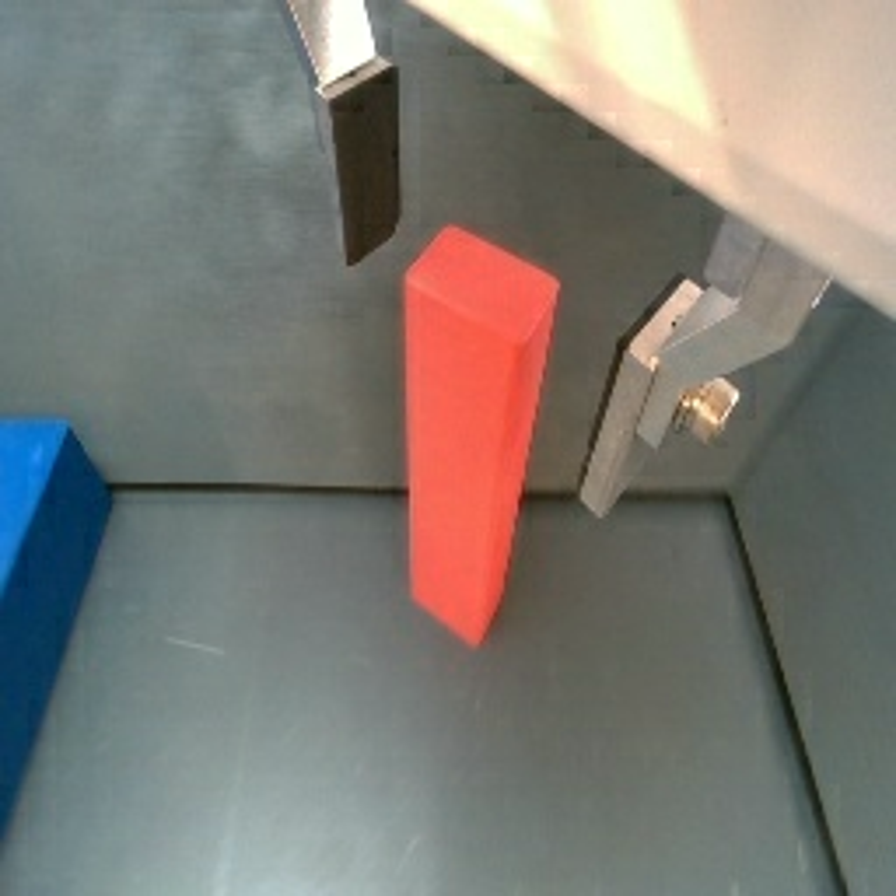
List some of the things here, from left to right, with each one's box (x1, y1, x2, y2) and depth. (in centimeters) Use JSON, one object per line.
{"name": "blue block", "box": [0, 420, 112, 836], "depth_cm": 25.4}
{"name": "red rectangular block", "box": [406, 228, 560, 644], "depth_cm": 15.5}

